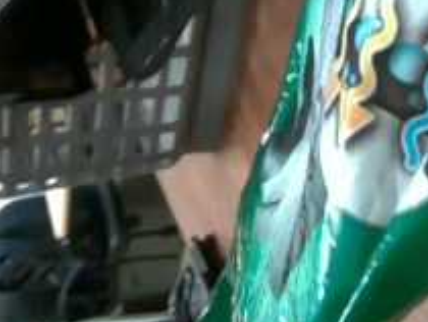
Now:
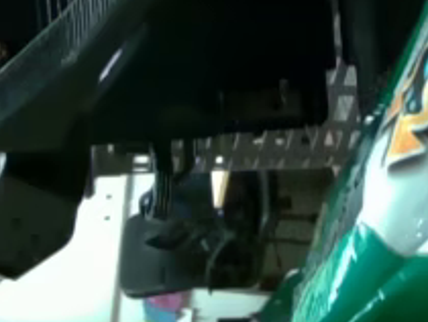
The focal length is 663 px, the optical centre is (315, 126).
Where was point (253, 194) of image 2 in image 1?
[98, 217]
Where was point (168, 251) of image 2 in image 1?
[11, 293]
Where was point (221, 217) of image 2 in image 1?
[66, 247]
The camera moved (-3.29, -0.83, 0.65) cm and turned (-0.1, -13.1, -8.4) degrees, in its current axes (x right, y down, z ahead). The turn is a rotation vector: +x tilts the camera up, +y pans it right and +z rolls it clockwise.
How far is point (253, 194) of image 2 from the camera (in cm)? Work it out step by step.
Match in image 1: (98, 217)
Lens distortion: small
Corrected for the turn = (98, 217) rotated by (0.1, 13.1, 8.4) degrees = (246, 191)
Parallax in x = 246 - 253 = -7 px, too small to triangulate
Depth ≈ 286.0 cm
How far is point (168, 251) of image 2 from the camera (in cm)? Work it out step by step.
Match in image 1: (11, 293)
Lens distortion: small
Corrected for the turn = (11, 293) rotated by (0.1, 13.1, 8.4) degrees = (160, 247)
Parallax in x = 160 - 168 = -8 px, too small to triangulate
Depth ≈ 289.0 cm
